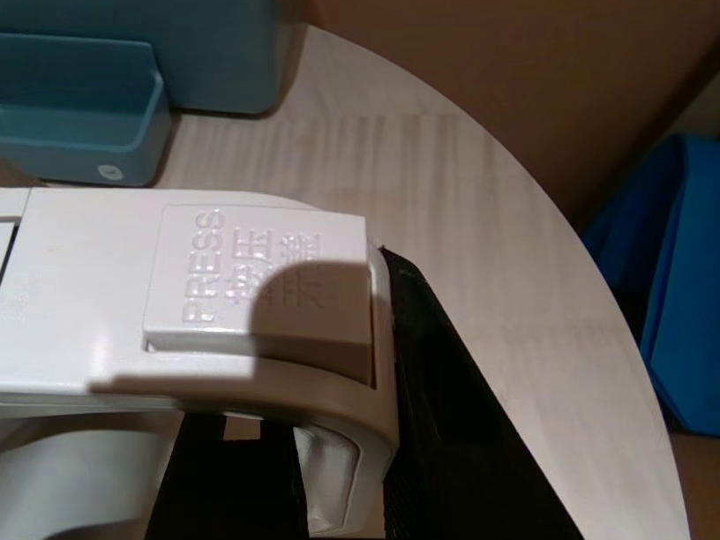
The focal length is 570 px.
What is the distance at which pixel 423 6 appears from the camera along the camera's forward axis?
45.0 centimetres

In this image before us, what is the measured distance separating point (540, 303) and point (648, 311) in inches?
10.95

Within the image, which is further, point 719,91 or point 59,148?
point 719,91

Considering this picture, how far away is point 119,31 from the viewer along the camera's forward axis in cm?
26.9

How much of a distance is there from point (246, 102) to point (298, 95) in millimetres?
36

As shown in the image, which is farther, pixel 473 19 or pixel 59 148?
pixel 473 19

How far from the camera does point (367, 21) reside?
452 mm

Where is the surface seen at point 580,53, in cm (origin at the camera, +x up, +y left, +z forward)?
(18.3, -18.3, 51.0)

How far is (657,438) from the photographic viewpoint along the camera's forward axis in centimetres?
24.2

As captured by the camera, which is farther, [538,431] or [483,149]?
[483,149]

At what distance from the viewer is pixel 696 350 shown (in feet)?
1.638

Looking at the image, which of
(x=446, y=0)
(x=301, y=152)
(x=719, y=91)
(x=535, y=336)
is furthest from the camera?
(x=719, y=91)

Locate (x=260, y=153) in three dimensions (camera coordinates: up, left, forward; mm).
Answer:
(64, 56, 312)

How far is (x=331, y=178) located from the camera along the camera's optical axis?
0.304 meters

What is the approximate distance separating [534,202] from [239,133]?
163 millimetres

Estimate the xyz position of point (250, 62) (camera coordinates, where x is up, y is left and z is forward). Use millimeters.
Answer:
(106, 57, 288)

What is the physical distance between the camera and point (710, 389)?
50.4 centimetres

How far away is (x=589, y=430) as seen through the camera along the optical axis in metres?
0.241

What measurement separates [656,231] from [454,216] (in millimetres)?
314

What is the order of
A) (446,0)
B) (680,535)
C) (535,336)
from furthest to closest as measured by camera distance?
(446,0), (535,336), (680,535)

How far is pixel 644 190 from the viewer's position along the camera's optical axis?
1.808 ft

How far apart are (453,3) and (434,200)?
229mm
